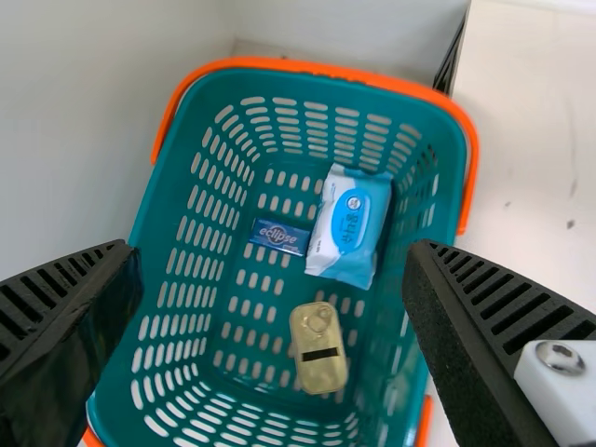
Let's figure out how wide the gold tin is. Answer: About 2.2 inches
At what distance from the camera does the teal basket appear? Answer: About 13.3 inches
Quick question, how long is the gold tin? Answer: About 4.0 inches
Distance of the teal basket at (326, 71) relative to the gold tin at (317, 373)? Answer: About 12.7 inches
